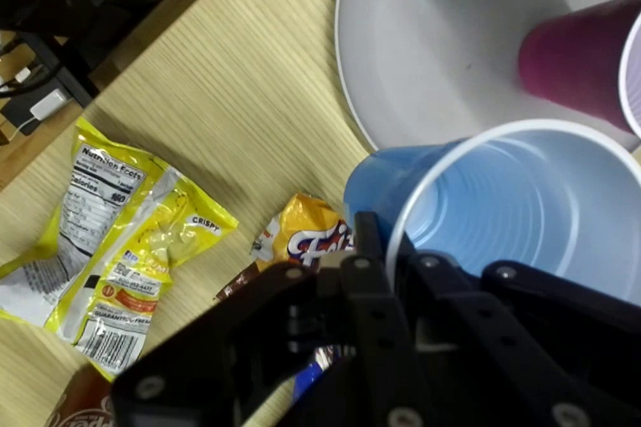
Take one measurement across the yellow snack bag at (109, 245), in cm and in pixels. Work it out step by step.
Actual size ≈ 13.7 cm
Opposite edges: (54, 332), (164, 162)
Size in pixels = √((164 − 54)² + (332 − 162)²) = 202 px
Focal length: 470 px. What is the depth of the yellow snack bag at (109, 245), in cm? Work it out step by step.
Depth = focal length × actual size / size in pixels = 470 × 13.7 / 202 = 31.9 cm
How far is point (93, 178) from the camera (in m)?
0.32
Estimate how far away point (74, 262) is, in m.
0.33
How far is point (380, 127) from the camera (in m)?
0.35
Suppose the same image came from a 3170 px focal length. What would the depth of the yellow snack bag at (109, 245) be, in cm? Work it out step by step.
Depth = focal length × actual size / size in pixels = 3170 × 13.7 / 202 = 215.0 cm
